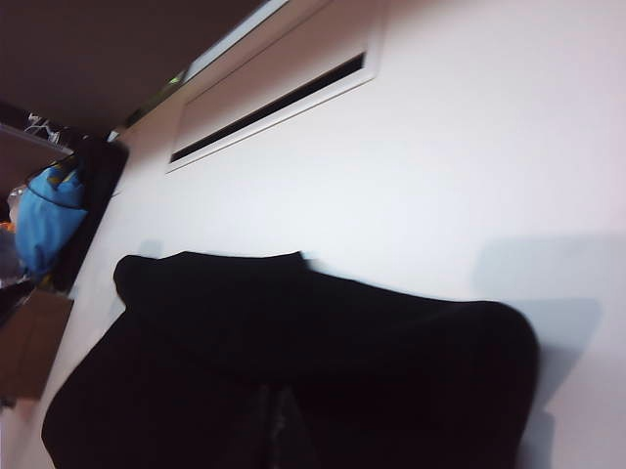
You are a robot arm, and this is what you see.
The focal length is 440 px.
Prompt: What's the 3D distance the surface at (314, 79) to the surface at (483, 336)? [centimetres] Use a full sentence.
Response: The distance from the surface at (314, 79) to the surface at (483, 336) is 28.0 cm.

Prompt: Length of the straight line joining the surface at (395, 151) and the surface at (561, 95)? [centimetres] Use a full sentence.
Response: Taking depth into account, the surface at (395, 151) and the surface at (561, 95) are 10.1 cm apart.

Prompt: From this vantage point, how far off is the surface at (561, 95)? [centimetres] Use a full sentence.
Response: Relative to the camera, the surface at (561, 95) sits at a depth of 21.2 cm.

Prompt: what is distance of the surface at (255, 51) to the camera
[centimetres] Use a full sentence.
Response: The depth of the surface at (255, 51) is 50.9 cm.

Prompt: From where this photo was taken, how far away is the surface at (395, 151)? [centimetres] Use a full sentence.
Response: Along the camera's viewing axis, the surface at (395, 151) is 28.7 cm out.

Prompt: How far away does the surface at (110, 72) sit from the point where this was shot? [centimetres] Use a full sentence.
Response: The surface at (110, 72) has a depth from the camera of 62.9 cm.

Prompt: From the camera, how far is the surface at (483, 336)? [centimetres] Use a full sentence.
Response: As far as I can tell, the surface at (483, 336) is 18.7 cm from the camera.

